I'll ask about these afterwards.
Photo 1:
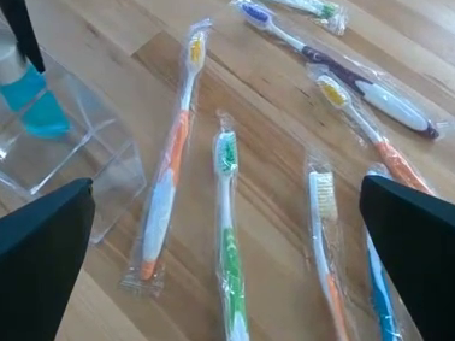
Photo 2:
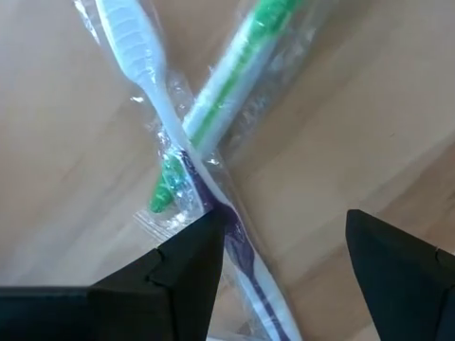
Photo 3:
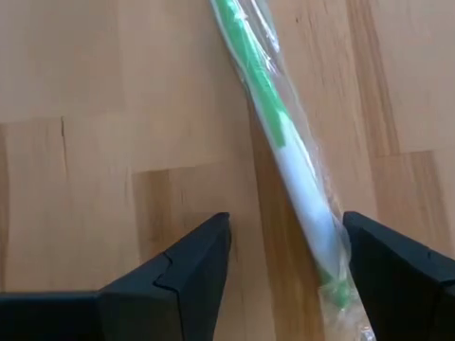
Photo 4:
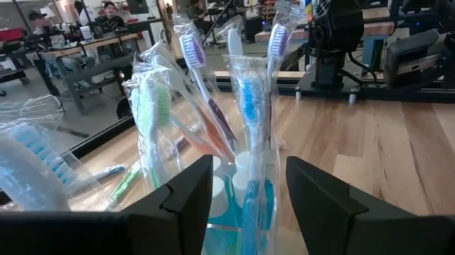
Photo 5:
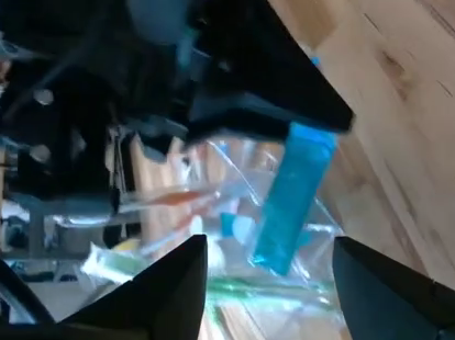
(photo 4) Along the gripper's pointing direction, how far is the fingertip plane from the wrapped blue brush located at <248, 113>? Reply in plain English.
37 mm forward.
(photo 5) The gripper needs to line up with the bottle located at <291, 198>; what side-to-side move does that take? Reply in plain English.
13 mm to the right.
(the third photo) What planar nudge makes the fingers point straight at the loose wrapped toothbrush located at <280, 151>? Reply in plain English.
The move is 5 mm to the left and 29 mm up.
